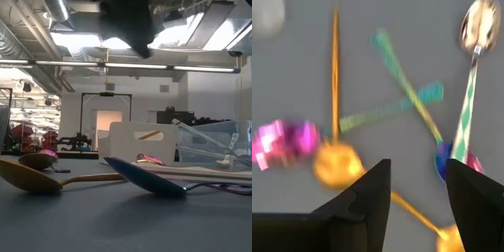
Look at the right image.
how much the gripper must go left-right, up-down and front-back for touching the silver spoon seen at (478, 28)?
7.8 cm to the right, 7.4 cm up, 17.1 cm forward

